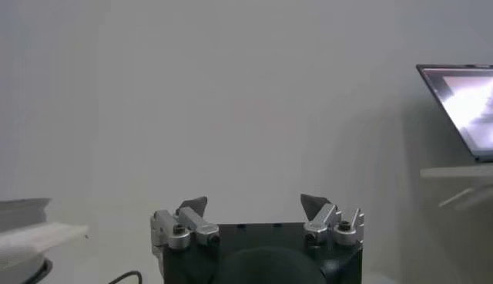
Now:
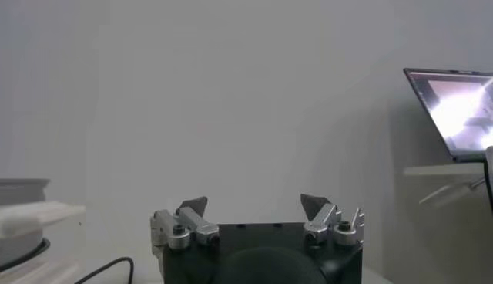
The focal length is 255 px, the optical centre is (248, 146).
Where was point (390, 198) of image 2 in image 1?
[407, 201]
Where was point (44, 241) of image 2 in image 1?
[46, 262]
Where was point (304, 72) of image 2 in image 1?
[312, 73]
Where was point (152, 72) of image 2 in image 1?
[155, 79]
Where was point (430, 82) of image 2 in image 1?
[445, 78]
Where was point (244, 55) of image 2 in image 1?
[249, 58]
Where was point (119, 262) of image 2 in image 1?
[127, 276]
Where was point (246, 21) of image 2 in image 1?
[250, 22]
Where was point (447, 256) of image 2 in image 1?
[469, 261]
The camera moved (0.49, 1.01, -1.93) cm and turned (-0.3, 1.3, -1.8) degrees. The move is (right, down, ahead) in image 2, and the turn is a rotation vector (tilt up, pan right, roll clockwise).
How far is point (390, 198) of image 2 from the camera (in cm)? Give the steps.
In image 1: (407, 201)
Lens distortion: small
With the camera's turn undone = (407, 201) rotated by (0.3, -1.3, 1.8) degrees = (397, 204)
Disparity in x = 397 - 390 = 7 px, too small to triangulate
Depth ≈ 63.1 cm
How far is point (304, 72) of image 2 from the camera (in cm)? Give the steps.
In image 1: (312, 73)
Lens distortion: small
With the camera's turn undone = (312, 73) rotated by (0.3, -1.3, 1.8) degrees = (308, 74)
Disparity in x = 308 - 304 = 4 px, too small to triangulate
Depth ≈ 61.9 cm
